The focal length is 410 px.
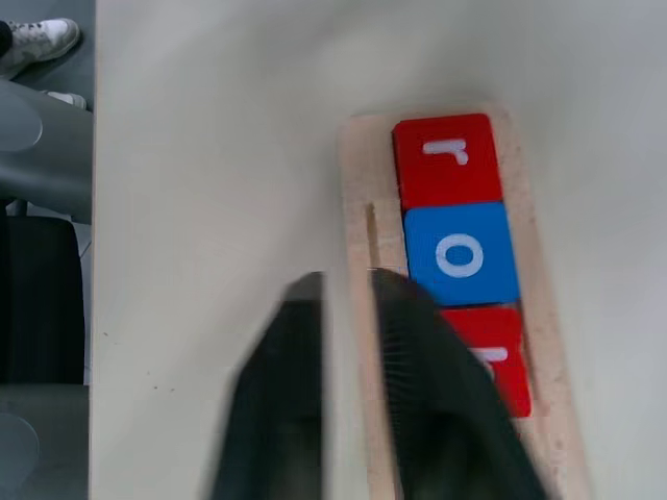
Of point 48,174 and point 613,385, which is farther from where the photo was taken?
point 48,174

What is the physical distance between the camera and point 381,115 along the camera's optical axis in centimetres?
15.8

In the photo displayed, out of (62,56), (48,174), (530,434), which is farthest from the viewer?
(62,56)

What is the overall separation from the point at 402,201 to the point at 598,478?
103 millimetres

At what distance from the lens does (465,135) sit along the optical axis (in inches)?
5.61

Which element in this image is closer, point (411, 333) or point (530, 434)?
point (411, 333)

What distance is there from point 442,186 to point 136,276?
119mm

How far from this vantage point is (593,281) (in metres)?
0.132

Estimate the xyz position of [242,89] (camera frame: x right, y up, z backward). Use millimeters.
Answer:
(-36, 67, -171)

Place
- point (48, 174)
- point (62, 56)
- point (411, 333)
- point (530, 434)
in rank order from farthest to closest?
point (62, 56), point (48, 174), point (530, 434), point (411, 333)

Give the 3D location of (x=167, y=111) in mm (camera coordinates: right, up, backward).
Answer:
(-68, 58, -173)

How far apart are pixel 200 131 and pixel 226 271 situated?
0.199ft

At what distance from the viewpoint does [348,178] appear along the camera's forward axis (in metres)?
0.151

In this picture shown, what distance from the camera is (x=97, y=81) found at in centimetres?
17.9

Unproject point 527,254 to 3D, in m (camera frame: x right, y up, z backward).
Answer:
(0.065, -0.002, -0.133)

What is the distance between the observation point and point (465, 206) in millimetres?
134

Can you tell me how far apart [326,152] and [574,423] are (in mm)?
122

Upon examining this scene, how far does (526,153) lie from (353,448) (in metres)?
0.116

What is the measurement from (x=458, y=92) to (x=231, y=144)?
0.090 meters

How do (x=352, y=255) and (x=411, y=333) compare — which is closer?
(x=411, y=333)

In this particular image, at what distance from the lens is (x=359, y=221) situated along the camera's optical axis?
14.5cm

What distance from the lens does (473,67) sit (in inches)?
6.31

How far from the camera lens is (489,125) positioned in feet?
0.472
